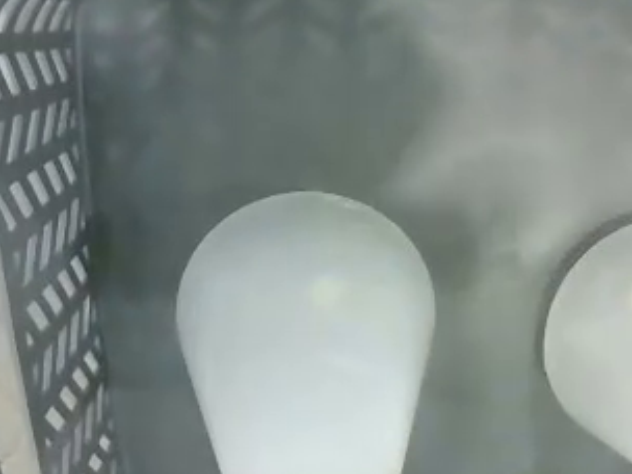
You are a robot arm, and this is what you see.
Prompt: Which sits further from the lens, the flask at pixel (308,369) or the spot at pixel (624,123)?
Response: The spot at pixel (624,123)

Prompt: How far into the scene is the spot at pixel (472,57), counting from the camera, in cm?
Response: 23.1 cm

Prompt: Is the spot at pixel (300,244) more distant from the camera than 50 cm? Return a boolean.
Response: False

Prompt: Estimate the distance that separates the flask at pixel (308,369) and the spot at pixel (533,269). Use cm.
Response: 11.1 cm

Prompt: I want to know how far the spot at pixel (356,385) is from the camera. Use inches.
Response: 6.8 in

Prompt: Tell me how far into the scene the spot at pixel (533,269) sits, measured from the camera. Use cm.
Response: 25.2 cm

